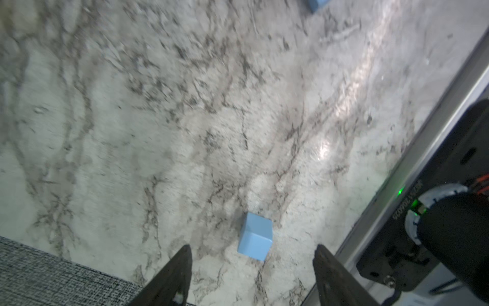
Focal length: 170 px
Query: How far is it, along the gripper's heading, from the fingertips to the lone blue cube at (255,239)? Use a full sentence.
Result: For the fingertips to be even with the lone blue cube at (255,239), the arm must advance 5.7cm.
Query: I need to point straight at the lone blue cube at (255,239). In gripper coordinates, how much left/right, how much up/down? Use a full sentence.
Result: The alignment correction needed for the lone blue cube at (255,239) in the tool frame is 0.6cm to the right and 6.2cm down.
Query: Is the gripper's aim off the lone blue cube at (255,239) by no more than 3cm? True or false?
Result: false
